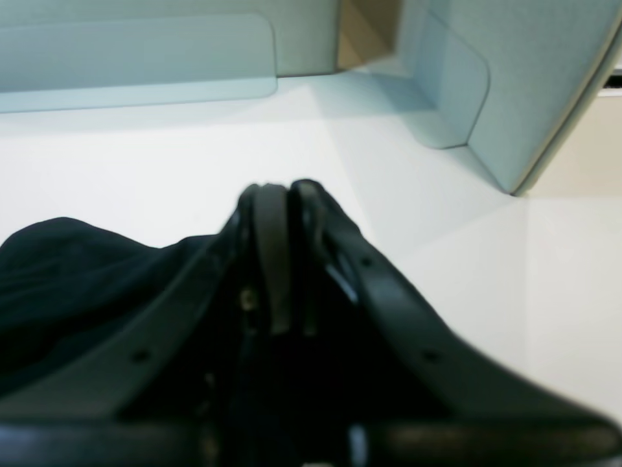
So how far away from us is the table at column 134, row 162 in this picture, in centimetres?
43.9 centimetres
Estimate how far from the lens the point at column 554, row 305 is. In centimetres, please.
34.4 centimetres
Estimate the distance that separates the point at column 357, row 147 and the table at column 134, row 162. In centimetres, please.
28.9 centimetres
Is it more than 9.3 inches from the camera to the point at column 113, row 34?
yes
